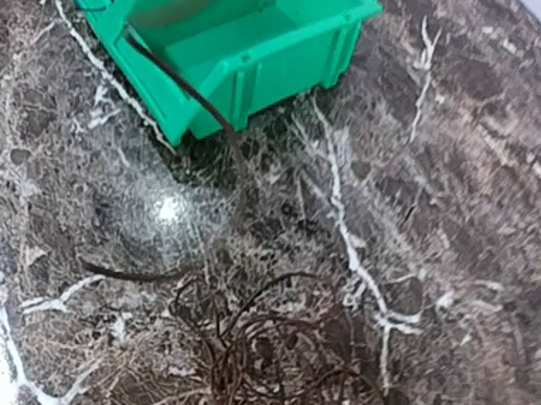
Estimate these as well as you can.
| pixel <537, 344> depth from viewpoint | 0.31 m. |
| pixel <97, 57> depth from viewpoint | 0.39 m. |
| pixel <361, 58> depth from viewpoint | 0.42 m. |
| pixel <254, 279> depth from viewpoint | 0.31 m. |
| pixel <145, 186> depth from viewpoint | 0.33 m. |
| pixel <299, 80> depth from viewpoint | 0.37 m. |
